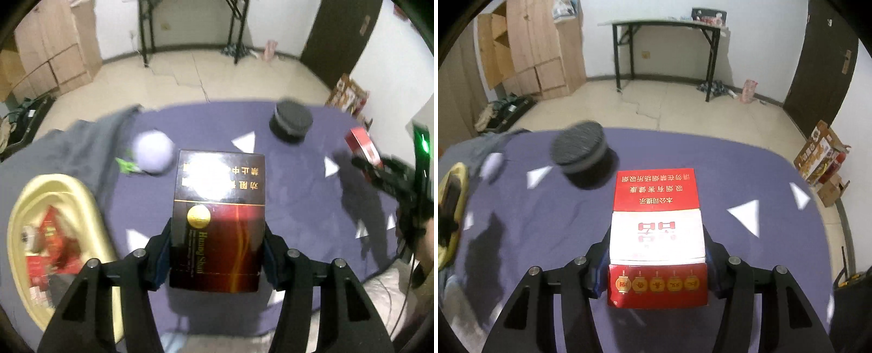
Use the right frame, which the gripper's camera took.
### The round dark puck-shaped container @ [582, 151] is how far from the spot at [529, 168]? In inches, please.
approximately 5.6 inches

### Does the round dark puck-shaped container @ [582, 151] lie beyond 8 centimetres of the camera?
yes

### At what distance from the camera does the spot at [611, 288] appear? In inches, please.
approximately 3.0 inches

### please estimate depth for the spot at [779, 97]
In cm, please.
approximately 145.6 centimetres

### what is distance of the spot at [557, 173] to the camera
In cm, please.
approximately 21.4 centimetres

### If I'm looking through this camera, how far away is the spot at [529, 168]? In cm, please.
approximately 22.2 centimetres

